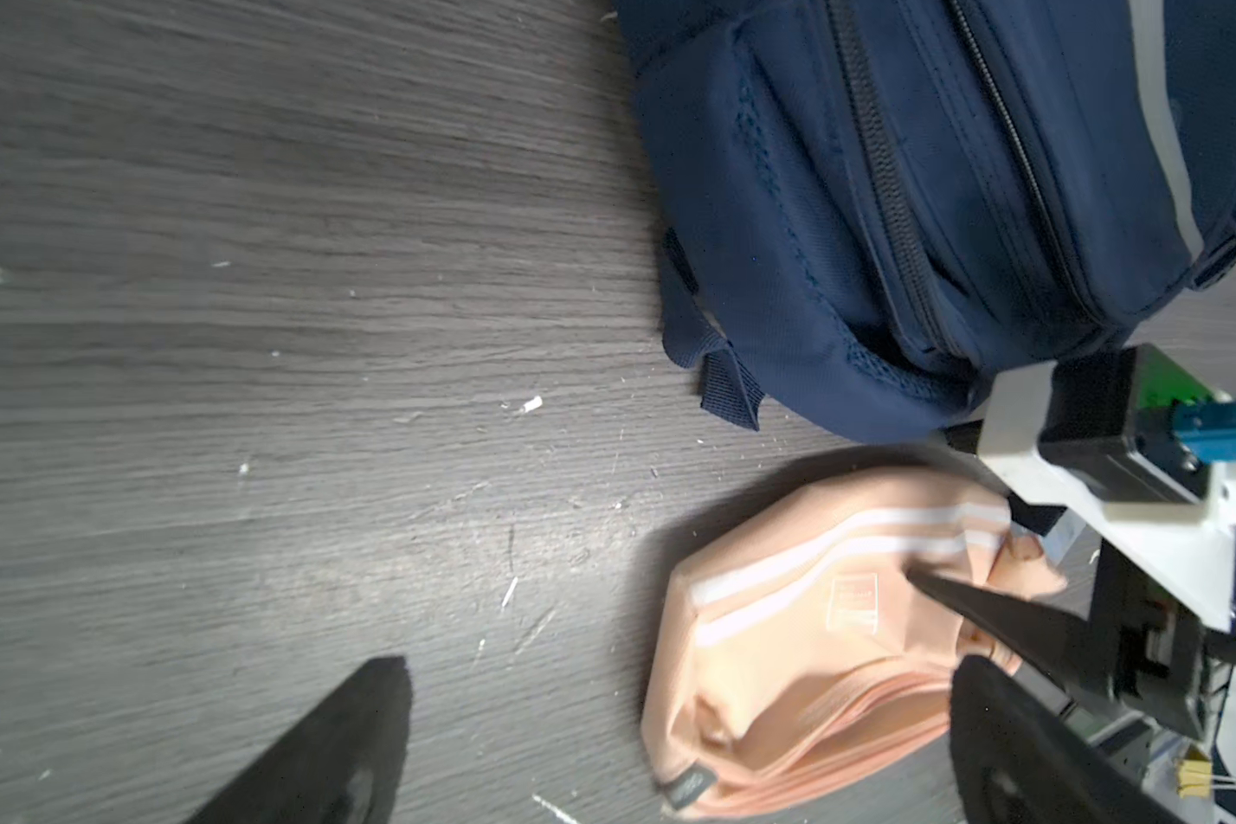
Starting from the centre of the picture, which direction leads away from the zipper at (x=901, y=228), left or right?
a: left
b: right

a

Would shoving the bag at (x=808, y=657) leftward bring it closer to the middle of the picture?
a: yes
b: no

a

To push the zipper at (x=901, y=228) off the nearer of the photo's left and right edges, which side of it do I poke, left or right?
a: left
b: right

a

